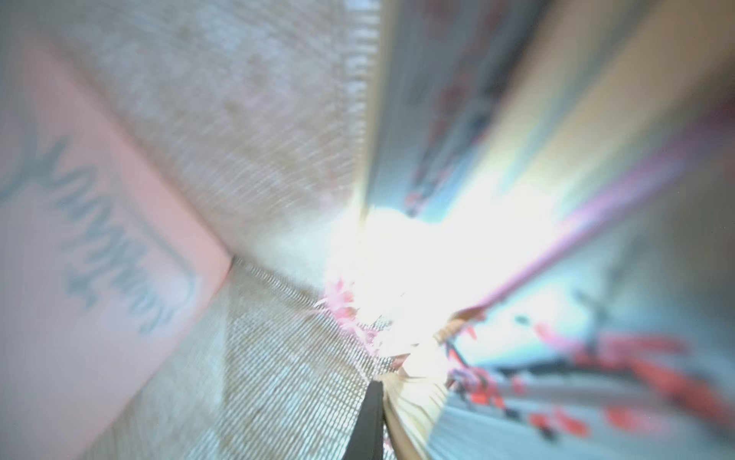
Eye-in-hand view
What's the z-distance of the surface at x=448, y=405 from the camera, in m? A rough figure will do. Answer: 0.13 m
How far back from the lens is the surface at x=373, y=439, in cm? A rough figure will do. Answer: 6 cm
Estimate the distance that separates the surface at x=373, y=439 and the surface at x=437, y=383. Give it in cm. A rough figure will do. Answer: 13 cm
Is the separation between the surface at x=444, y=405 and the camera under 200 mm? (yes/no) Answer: yes
